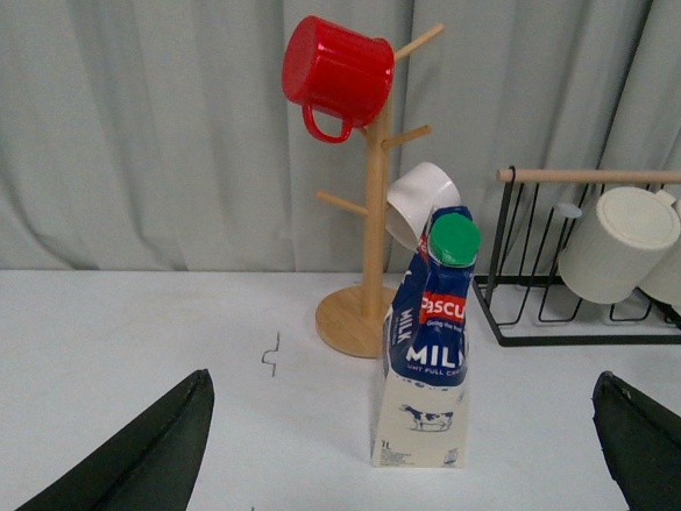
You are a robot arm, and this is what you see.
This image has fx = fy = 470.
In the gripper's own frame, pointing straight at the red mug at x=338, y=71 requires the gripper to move up.
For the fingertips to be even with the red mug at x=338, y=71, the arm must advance 0.31 metres.
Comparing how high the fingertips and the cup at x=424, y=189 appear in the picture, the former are lower.
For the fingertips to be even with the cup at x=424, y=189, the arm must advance 0.37 metres.
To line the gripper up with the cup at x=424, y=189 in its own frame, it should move 0.06 metres to the right and 0.09 metres down.
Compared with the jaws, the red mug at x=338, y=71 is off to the left.
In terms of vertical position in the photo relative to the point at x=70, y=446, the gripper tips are further up.
